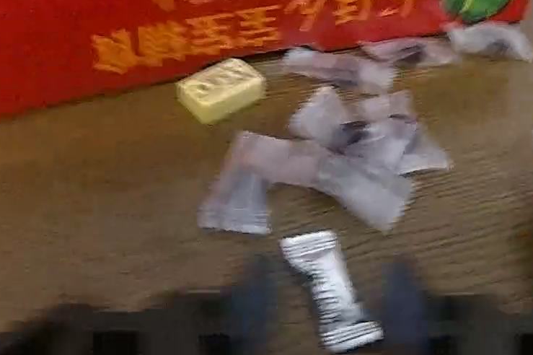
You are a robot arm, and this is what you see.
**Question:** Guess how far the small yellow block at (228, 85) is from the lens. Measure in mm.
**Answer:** The camera is 227 millimeters from the small yellow block at (228, 85).

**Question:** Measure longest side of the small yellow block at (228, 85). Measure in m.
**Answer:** Probably 0.036 meters.

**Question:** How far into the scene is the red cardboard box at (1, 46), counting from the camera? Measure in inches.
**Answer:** I'd say 7.6 inches.

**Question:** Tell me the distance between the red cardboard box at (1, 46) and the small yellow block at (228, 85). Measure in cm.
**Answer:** Somewhere around 10.2 centimeters.

